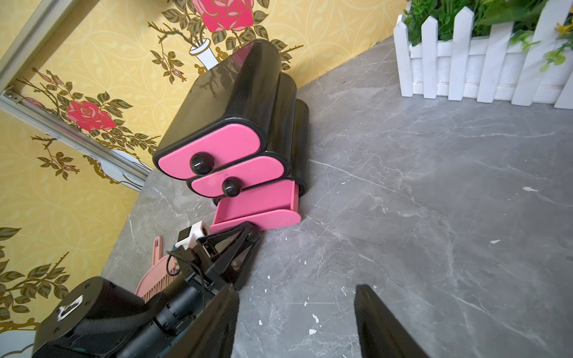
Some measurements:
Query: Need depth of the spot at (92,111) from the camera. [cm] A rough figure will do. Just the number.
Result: 62
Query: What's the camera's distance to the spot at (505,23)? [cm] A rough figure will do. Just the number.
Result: 22
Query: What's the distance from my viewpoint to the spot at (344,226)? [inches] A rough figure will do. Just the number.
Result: 12
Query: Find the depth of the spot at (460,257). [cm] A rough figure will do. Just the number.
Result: 22
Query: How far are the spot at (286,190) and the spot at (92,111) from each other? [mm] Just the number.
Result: 705
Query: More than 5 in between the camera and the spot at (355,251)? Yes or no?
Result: Yes.
